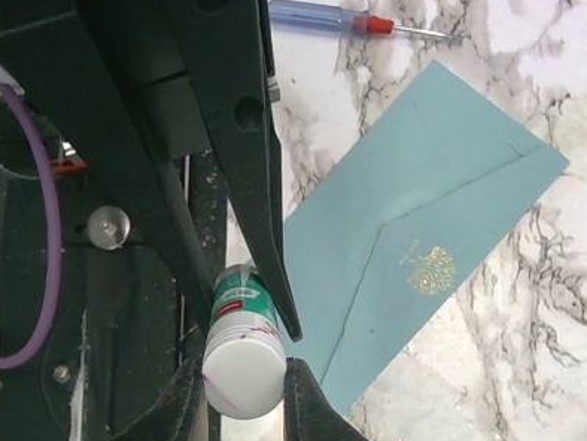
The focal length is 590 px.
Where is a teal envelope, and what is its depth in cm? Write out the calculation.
Position in the image: (444, 173)
Edges: (329, 174), (455, 288)
Span in pixels = sqrt((455 - 329)^2 + (288 - 174)^2) = 170 px
Real span: about 10.9 cm
Distance from the camera = focal length * real span / span in pixels = 590 * 10.9 / 170 = 37.8 cm
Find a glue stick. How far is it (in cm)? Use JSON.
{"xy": [243, 367], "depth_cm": 13.0}
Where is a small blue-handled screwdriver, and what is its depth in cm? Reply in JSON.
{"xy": [303, 15], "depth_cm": 39.1}
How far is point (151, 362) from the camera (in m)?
0.381
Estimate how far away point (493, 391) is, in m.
0.353
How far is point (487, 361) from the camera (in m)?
0.356
